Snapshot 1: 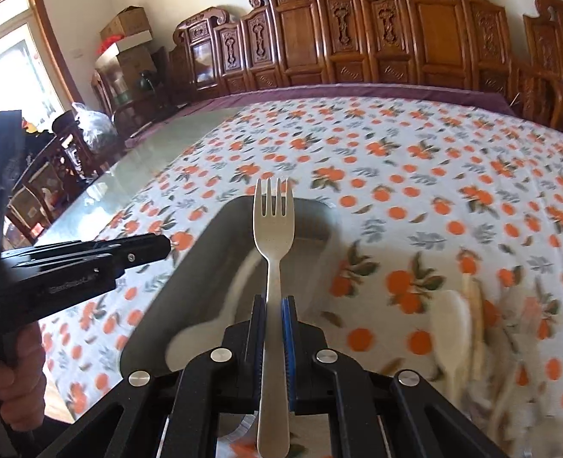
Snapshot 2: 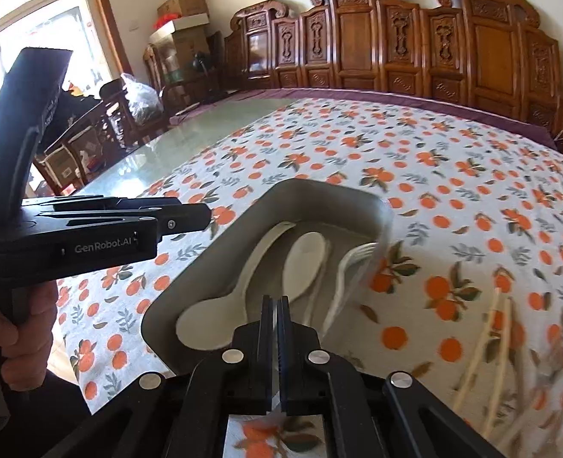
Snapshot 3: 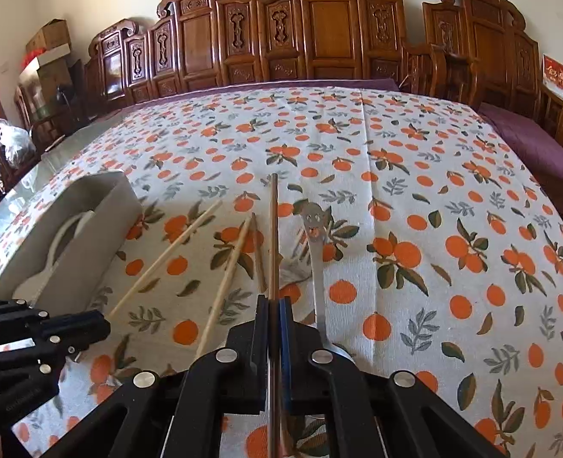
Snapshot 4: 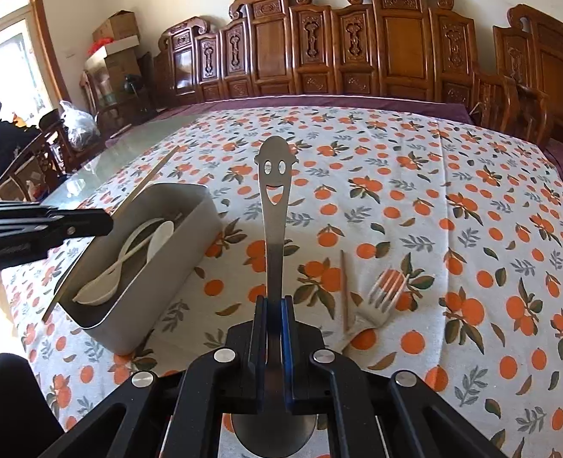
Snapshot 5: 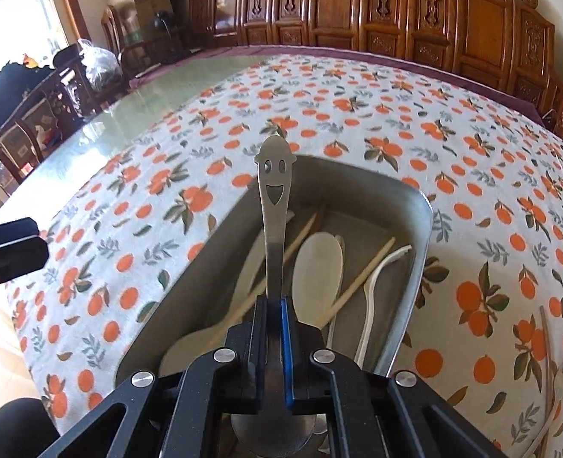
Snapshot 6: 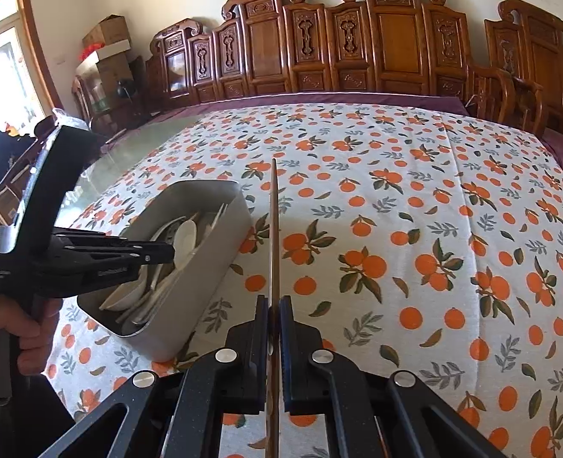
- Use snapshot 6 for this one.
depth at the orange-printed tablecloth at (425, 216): 28cm
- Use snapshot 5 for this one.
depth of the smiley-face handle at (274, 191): 13cm
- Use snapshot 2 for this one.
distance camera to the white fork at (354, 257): 22cm
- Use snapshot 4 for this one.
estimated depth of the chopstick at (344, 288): 23cm
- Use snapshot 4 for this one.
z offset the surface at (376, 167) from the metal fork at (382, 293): 16cm
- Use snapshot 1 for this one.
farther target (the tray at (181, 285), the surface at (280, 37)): the surface at (280, 37)
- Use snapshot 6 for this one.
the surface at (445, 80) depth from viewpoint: 90cm
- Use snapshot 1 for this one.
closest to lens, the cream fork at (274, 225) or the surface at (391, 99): the cream fork at (274, 225)
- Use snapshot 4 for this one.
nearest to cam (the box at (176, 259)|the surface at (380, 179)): the box at (176, 259)
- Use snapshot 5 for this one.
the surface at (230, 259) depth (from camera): 18cm
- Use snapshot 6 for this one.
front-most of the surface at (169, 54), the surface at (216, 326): the surface at (216, 326)
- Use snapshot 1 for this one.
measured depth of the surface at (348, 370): 7cm
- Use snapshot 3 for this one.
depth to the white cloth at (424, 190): 26cm
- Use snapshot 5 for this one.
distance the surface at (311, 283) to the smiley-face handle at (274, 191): 8cm
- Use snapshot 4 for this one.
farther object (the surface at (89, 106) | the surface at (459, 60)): the surface at (89, 106)
